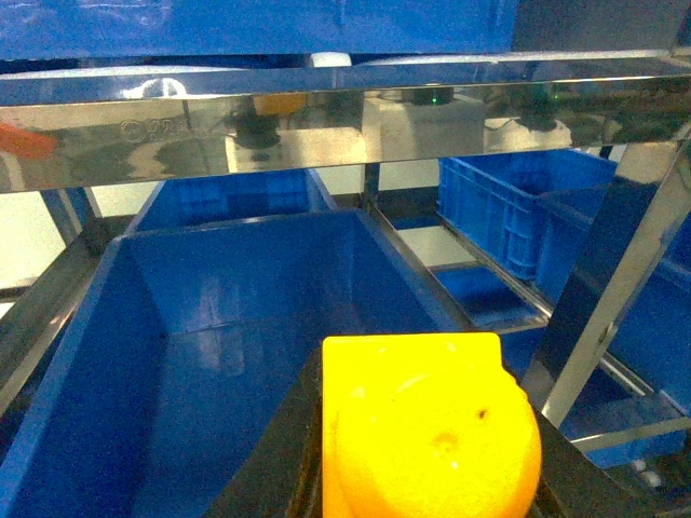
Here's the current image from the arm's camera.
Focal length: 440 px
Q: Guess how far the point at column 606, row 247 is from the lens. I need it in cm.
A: Its depth is about 33.7 centimetres.
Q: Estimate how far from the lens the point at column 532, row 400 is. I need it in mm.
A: Looks like 452 millimetres.
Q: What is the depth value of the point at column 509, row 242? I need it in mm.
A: The camera is 837 millimetres from the point at column 509, row 242.
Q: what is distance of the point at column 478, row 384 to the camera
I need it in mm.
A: Roughly 66 millimetres from the viewpoint.
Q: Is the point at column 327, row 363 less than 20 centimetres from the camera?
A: yes
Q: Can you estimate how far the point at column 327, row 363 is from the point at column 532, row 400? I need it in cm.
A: It's about 43.9 centimetres.
